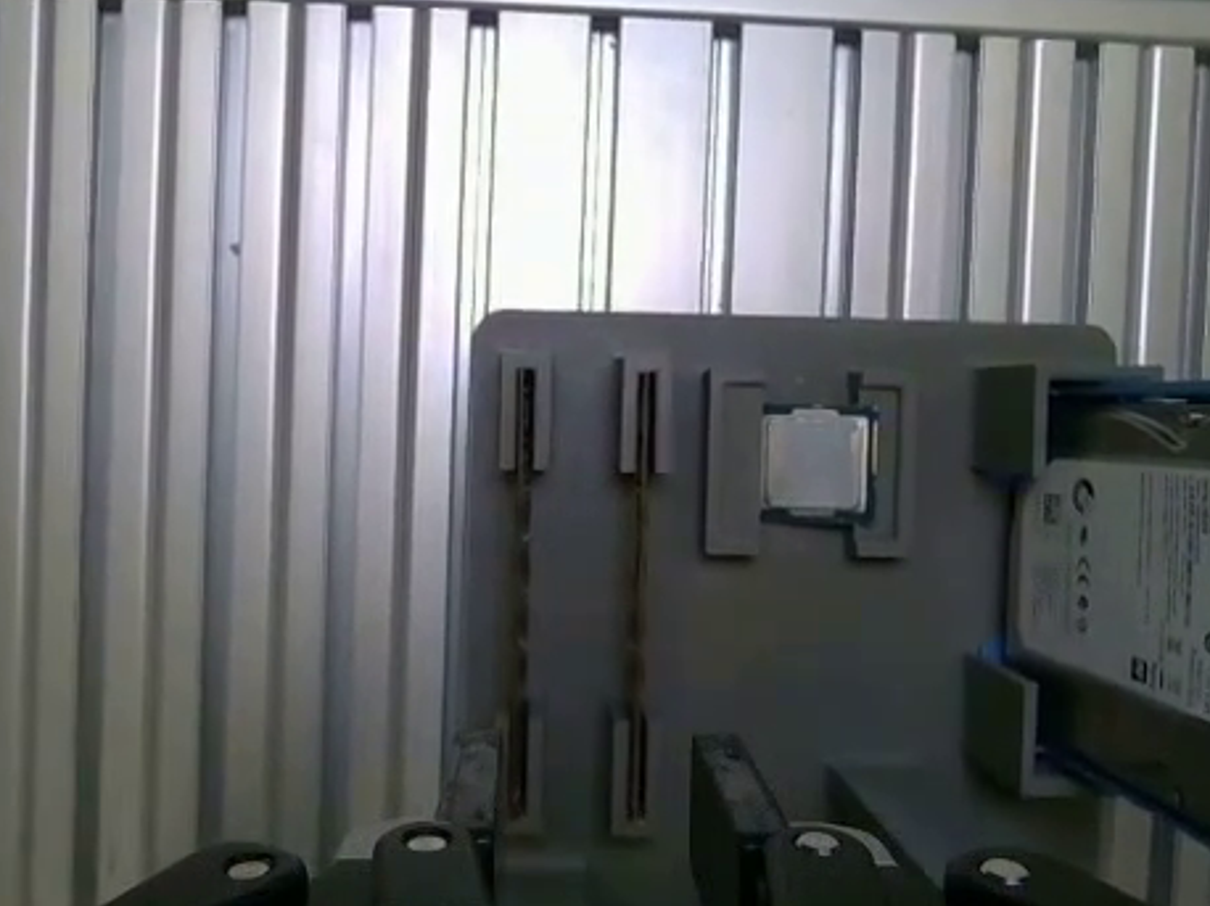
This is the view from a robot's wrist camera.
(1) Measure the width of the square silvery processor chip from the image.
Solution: Around 1.3 inches across.
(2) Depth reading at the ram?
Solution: I'd estimate 12.9 inches.
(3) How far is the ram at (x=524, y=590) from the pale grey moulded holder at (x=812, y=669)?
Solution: Roughly 3.8 inches.
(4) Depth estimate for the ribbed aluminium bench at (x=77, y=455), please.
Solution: It's roughly 13.1 inches from the lens.
